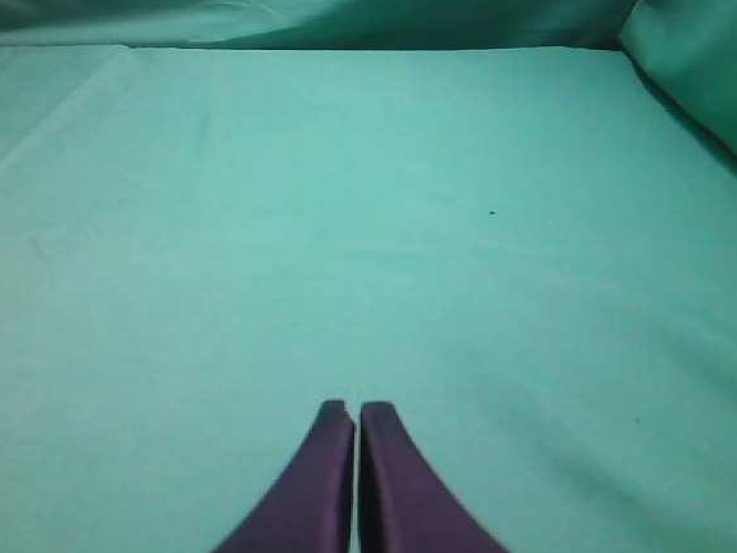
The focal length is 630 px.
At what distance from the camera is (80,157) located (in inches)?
18.85

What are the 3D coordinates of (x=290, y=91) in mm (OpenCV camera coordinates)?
(-70, -166, 559)

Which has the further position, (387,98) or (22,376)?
(387,98)

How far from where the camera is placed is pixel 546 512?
0.840 ft

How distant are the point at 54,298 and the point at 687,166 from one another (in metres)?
0.419

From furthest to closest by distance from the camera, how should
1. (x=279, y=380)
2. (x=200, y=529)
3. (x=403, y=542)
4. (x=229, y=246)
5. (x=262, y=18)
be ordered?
1. (x=262, y=18)
2. (x=229, y=246)
3. (x=279, y=380)
4. (x=200, y=529)
5. (x=403, y=542)

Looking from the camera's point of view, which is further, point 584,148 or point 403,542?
point 584,148

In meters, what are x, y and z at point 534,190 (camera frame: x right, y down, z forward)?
(0.112, -0.058, 0.427)

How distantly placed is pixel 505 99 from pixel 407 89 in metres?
0.086

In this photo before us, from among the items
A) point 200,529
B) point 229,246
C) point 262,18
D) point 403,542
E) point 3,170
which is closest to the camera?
point 403,542

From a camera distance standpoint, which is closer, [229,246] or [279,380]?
[279,380]

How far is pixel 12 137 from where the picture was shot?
0.504 meters

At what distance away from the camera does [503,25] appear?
0.623 metres

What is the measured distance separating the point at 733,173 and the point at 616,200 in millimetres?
91

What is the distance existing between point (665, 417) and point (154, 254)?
292mm

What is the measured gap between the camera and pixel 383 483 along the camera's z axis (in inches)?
3.40

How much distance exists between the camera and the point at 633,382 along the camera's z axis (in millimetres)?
303

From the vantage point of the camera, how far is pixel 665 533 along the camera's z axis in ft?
0.817

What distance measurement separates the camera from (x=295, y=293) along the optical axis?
1.170 feet

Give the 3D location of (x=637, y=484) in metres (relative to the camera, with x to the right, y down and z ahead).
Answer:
(0.110, 0.085, 0.264)

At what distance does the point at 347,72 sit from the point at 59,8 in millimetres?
323

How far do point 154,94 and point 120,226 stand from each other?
0.671 feet

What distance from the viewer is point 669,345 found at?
32.0 centimetres
